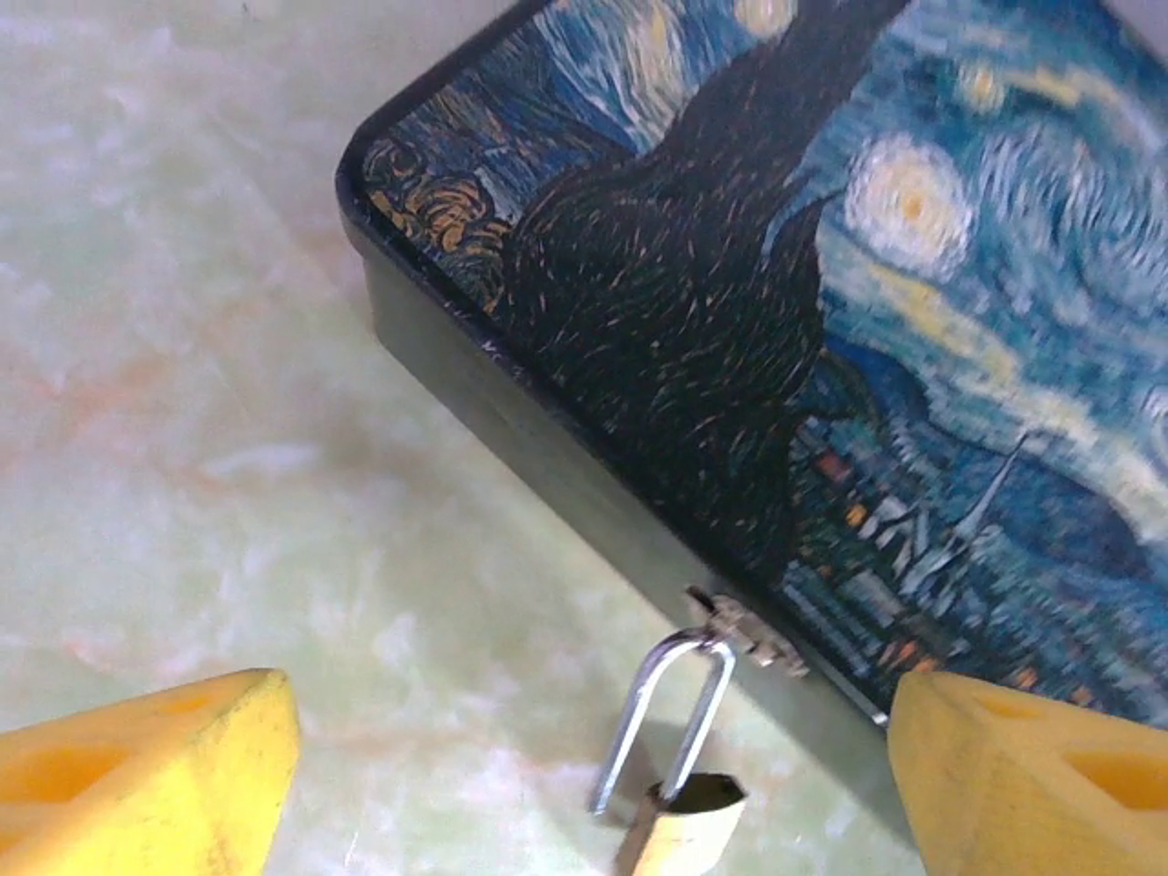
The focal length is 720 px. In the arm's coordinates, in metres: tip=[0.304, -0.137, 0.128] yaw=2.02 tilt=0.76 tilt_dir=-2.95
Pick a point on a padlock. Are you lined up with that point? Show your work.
Padlock: pixel (687, 816)
Spot straight below the gripper: (497, 624)
Error right in the image: about 0.048 m
Error up in the image: about -0.046 m
Image right, in the arm's axes = (cos(yaw), sin(yaw)) = (cos(2.02), sin(2.02)) = (-0.434, 0.901)
Image up, in the arm's axes = (-sin(yaw), cos(yaw)) = (-0.901, -0.434)
Move = error right * image right + error up * image up = 0.048 * (-0.434, 0.901) + (-0.046) * (-0.901, -0.434) = (0.021, 0.063) m
Goal = tip + move = (0.304, -0.137) + (0.021, 0.063) = (0.325, -0.074) m
Distance to move = sqrt(0.021^2 + 0.063^2) = 0.066 m
Lined up (within 0.02 m)? 0.066 >= 0.02, so no
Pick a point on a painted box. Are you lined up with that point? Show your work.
Painted box: pixel (796, 274)
Spot straight below the gripper: (497, 624)
Error right in the image: about 0.049 m
Error up in the image: about 0.074 m
Image right, in the arm's axes = (cos(yaw), sin(yaw)) = (cos(2.02), sin(2.02)) = (-0.434, 0.901)
Image up, in the arm's axes = (-sin(yaw), cos(yaw)) = (-0.901, -0.434)
Move = error right * image right + error up * image up = 0.049 * (-0.434, 0.901) + 0.074 * (-0.901, -0.434) = (-0.088, 0.012) m
Goal = tip + move = (0.304, -0.137) + (-0.088, 0.012) = (0.216, -0.125) m
Distance to move = sqrt((-0.088)^2 + 0.012^2) = 0.089 m
Lined up (within 0.02 m)? 0.089 >= 0.02, so no
